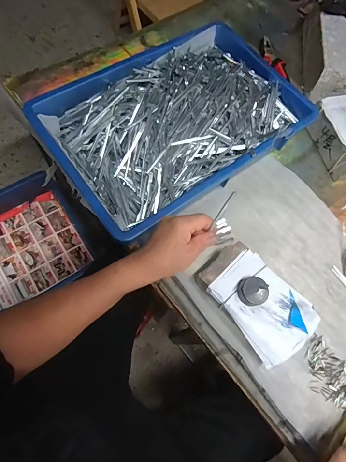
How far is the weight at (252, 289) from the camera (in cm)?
41.0
